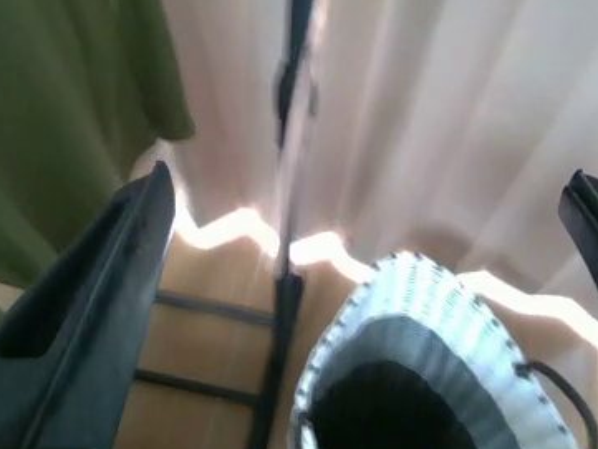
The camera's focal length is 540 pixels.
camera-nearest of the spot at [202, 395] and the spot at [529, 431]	The spot at [529, 431].
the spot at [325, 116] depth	77 cm.
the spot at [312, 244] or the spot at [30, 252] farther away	The spot at [312, 244].
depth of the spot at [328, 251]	117 cm.
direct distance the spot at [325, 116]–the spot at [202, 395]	58 cm.
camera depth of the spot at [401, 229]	106 cm.
